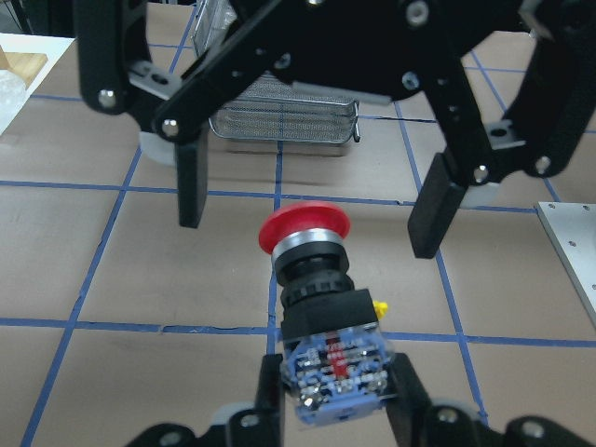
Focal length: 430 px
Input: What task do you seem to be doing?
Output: Possibly pressing a red button
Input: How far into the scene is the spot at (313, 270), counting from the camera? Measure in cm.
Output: 16.8 centimetres
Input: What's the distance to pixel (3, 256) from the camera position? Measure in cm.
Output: 56.8 centimetres
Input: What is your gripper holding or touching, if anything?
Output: The gripper at the top of the view has its jaws open and doesn't appear to be holding anything.
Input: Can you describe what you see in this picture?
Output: Black gripper jaws hang open over a tan surface marked with a blue grid, with a red-topped dark device and a blurry, clear bluish object in the foreground, more black mechanical parts along the bottom edge, and a metal mesh basket behind.
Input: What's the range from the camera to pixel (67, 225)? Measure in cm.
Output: 61.2 centimetres
